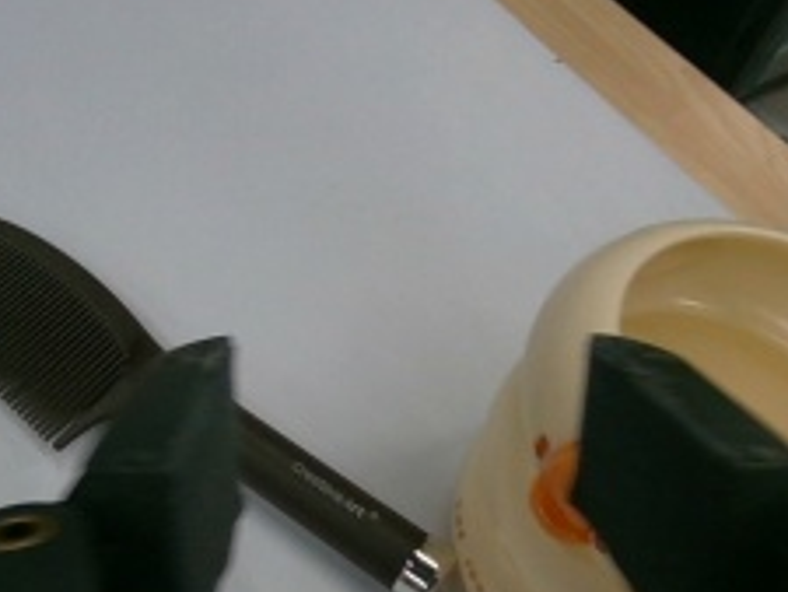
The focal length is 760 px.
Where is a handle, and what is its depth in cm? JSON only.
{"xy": [355, 523], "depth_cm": 21.2}
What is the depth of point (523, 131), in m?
0.34
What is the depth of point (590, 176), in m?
0.33
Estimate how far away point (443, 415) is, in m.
0.26
